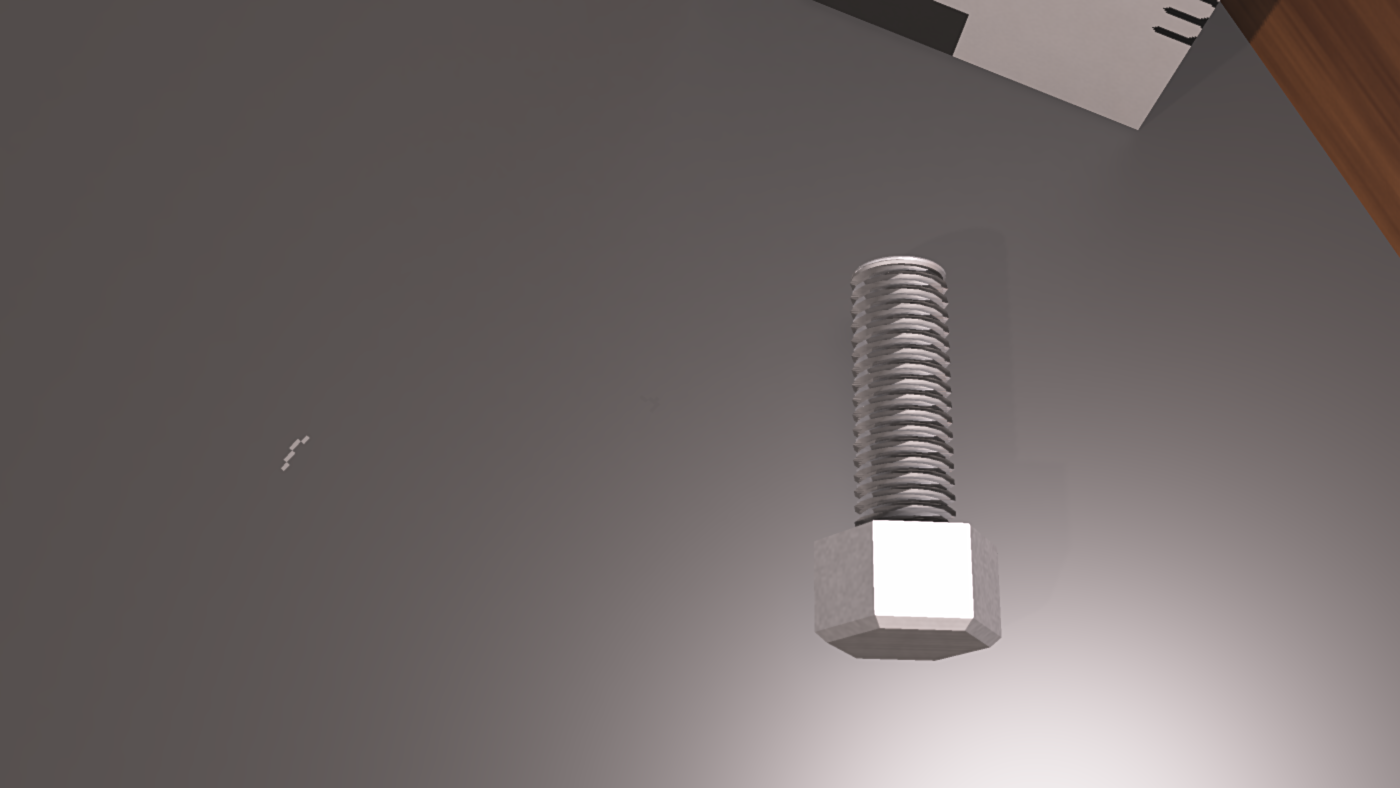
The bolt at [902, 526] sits 263 mm from the camera.
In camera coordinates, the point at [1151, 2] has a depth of 285 mm.
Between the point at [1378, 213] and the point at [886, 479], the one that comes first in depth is the point at [886, 479].
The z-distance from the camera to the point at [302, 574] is 279 mm.
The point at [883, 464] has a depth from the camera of 274 mm.
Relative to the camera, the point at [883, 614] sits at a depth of 259 mm.
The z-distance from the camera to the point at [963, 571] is 262 mm.
